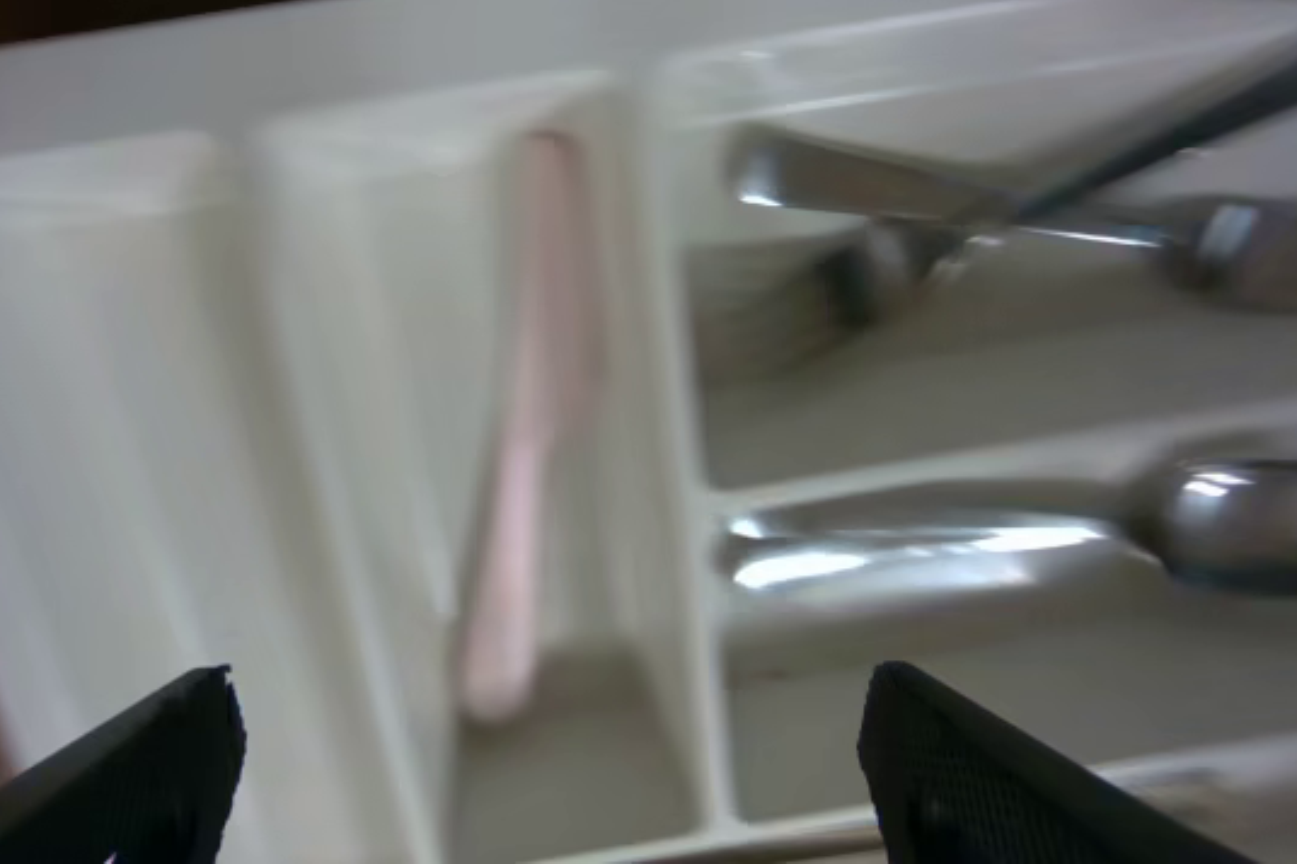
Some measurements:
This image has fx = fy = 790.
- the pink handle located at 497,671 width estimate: 0.02 meters
